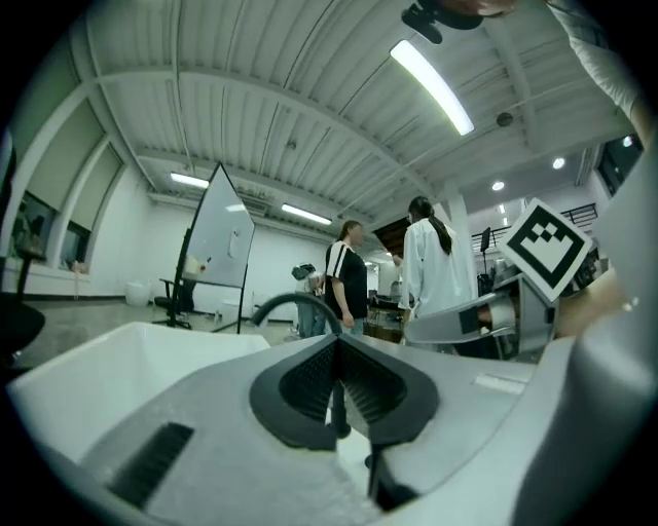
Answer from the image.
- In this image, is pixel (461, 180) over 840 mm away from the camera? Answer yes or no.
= Yes.
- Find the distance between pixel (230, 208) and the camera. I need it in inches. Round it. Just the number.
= 49
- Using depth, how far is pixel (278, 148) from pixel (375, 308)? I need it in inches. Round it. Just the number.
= 106
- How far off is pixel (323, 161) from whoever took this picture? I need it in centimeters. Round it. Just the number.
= 226
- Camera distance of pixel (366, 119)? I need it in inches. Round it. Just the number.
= 58
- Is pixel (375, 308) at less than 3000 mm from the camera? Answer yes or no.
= Yes.
